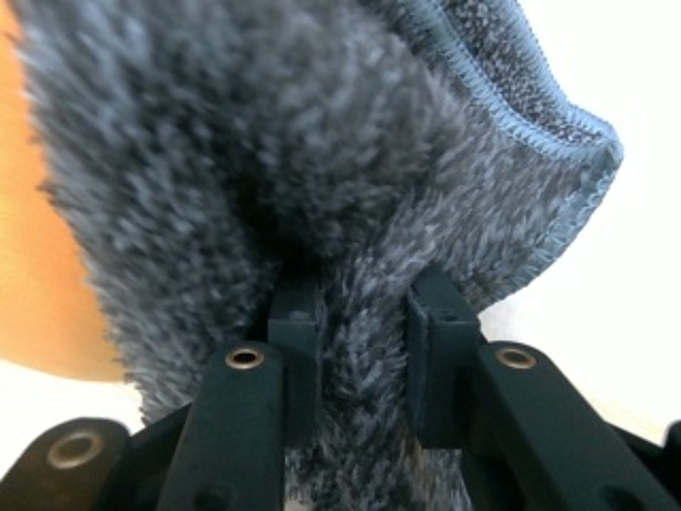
**Tell me the distance between the camera and the grey cloth @ (288, 160).
a: 135 millimeters
b: 77 millimeters**
b

**How far away does the surface at (505, 218) sit from the point where this was shot?
a: 115 millimeters
b: 234 millimeters**
a

**How much is the distance from the grey cloth @ (288, 160) to the surface at (201, 86)? (in millimetres)**
18 millimeters

**Distance of the surface at (524, 320) from the lens?
a: 251 millimeters
b: 162 millimeters**
b

